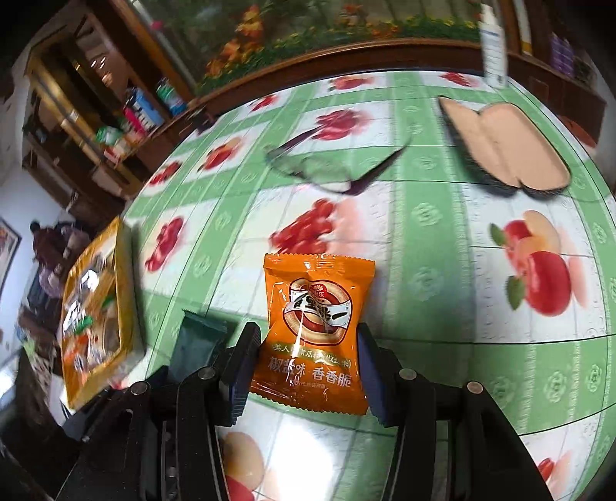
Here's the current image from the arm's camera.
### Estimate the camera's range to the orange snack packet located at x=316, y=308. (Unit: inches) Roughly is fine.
4 inches.

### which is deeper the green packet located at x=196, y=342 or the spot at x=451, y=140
The spot at x=451, y=140.

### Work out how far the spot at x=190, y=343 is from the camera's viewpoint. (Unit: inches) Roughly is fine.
7 inches.

